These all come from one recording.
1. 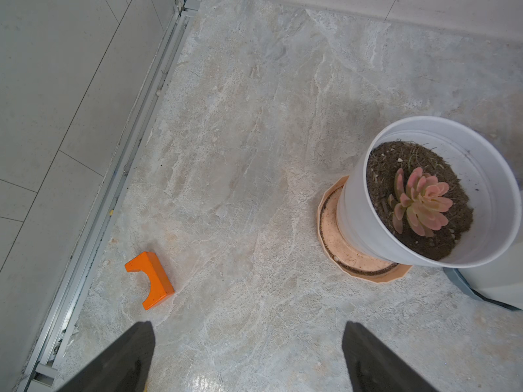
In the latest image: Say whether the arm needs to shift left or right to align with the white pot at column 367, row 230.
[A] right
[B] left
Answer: [A]
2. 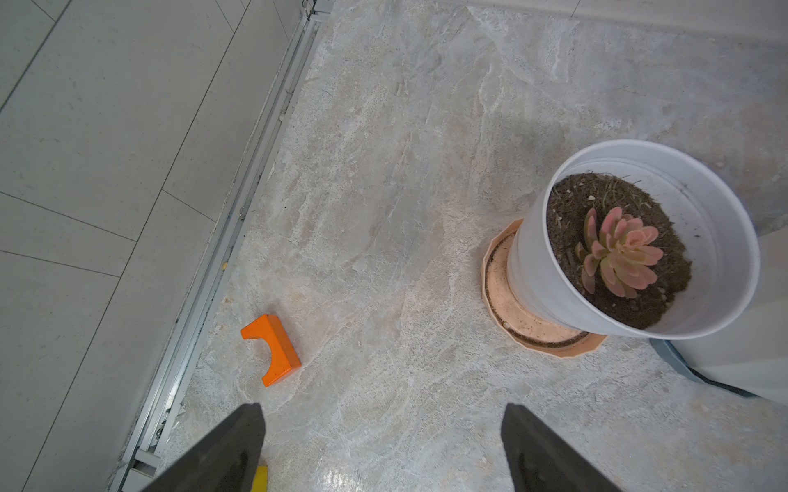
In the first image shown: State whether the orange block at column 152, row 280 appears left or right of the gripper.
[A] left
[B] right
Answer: [A]
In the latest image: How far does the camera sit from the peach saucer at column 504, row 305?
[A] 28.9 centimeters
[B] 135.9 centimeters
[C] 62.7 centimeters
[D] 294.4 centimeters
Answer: [A]
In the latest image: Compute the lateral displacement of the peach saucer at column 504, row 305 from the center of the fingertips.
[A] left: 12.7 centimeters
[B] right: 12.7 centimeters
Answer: [B]
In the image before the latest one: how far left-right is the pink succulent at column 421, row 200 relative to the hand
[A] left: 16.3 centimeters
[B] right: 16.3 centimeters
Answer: [B]
